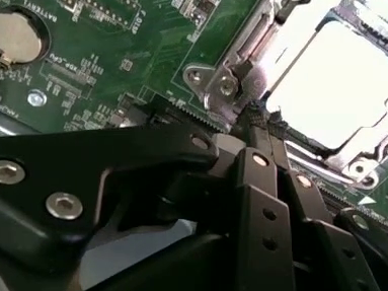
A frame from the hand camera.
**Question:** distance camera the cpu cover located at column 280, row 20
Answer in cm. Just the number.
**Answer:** 14

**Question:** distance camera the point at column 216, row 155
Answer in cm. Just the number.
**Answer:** 11

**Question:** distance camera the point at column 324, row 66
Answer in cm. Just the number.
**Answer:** 15

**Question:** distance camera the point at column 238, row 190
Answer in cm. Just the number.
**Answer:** 10

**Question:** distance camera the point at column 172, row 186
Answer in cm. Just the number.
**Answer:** 10

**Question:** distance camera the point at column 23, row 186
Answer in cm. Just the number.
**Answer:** 7

